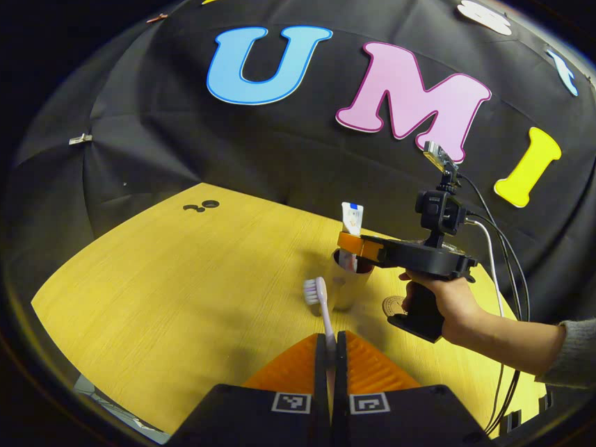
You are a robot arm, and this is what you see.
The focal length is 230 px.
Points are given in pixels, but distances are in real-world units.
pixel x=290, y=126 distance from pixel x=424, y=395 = 61.7 centimetres
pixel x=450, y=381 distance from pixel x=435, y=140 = 62.4 centimetres
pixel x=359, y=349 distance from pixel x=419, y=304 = 16.6 centimetres
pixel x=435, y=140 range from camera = 47.1 centimetres
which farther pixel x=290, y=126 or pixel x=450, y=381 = pixel x=290, y=126
